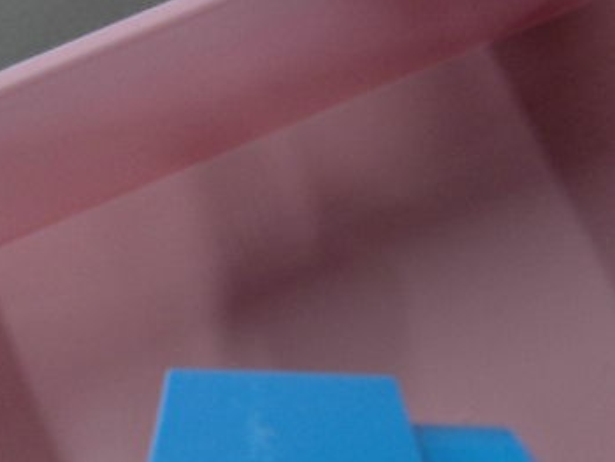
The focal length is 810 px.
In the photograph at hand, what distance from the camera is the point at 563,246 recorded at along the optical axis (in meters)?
0.27

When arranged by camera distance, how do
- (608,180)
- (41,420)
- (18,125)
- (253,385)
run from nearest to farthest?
(253,385), (18,125), (41,420), (608,180)

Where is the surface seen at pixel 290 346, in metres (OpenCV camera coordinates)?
(-0.005, 0.038, 0.264)

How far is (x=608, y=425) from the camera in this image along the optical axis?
0.27 metres

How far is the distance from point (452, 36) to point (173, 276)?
117mm

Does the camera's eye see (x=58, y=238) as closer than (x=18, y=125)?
No

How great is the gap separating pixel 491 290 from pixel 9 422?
16.3 cm

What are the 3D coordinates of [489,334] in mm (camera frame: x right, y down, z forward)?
(60, 34, 269)

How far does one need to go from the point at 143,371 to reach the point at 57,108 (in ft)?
0.35

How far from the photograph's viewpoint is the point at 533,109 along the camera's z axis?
27.8 cm

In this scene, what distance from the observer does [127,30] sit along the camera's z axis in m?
0.17

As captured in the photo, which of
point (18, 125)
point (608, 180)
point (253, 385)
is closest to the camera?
point (253, 385)

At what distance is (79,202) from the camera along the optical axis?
0.839 ft

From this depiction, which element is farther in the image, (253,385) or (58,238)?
(58,238)

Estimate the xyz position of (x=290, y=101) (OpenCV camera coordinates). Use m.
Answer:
(-0.005, -0.040, 0.254)

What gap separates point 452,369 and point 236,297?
7.5 cm

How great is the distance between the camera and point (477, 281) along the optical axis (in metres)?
0.27

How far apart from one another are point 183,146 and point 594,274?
5.53 inches

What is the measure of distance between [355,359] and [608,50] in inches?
5.29

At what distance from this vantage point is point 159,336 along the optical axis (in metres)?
0.26

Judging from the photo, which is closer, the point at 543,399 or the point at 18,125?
the point at 18,125

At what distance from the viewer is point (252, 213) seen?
0.882 ft

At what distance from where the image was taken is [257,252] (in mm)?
268
